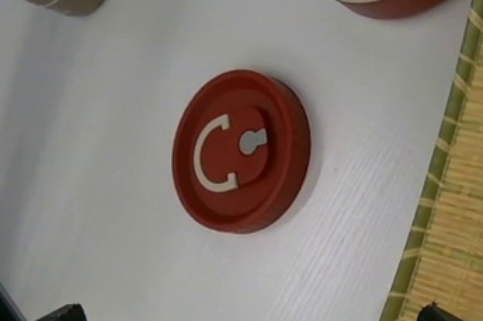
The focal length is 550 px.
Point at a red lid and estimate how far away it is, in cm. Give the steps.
Position in the image: (243, 136)
Edge pixels: (215, 229), (266, 78)
Apparent size = √((266 − 215)² + (229 − 78)²) = 159 px
Real size ≈ 11.0 cm
Distance from the camera = focal length × real size / apparent size = 550 × 11.0 / 159 = 38.1 cm
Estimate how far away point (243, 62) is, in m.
0.409
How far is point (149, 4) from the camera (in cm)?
48.3
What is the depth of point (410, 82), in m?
0.325
